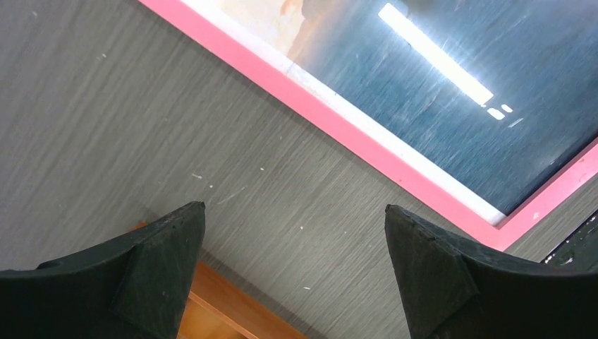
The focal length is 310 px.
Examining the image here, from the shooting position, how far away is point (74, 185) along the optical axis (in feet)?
1.03

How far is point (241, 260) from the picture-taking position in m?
0.32

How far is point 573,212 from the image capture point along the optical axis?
306 mm

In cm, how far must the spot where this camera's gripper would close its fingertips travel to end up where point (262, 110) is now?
16.8

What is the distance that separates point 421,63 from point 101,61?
0.30 meters

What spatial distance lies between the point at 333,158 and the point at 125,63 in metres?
0.22

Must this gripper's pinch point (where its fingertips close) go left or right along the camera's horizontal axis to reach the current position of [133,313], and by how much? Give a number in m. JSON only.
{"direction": "left", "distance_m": 0.044}

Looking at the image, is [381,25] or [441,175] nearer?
[381,25]

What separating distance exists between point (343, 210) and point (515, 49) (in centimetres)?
21.9

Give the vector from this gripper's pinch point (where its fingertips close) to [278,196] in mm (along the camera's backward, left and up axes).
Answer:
(-161, 18, -8)

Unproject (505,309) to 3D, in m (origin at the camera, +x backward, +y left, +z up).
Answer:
(-0.063, -0.043, -0.029)

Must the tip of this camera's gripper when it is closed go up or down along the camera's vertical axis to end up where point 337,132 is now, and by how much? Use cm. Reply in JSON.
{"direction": "up", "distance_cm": 5.6}

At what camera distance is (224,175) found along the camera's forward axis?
12.13 inches

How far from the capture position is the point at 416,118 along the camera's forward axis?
29.2 cm

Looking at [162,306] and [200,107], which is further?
[200,107]

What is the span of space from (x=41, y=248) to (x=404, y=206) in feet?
1.28

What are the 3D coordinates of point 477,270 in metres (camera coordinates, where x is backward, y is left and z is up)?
(-0.073, -0.043, -0.024)

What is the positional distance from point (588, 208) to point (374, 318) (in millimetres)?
245

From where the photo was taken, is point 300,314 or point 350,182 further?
point 300,314

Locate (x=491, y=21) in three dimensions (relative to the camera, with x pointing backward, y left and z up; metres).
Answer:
(-0.275, -0.176, 0.137)

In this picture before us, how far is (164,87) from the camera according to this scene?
0.29 meters

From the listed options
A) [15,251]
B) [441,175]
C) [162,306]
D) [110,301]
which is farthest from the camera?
[15,251]

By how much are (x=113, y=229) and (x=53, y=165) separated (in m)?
0.09

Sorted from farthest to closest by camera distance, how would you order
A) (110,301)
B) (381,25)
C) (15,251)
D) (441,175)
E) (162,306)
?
(15,251), (441,175), (381,25), (162,306), (110,301)

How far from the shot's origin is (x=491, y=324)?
0.222 feet

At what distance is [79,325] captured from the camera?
6.4cm

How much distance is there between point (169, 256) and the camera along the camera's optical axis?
0.354 ft
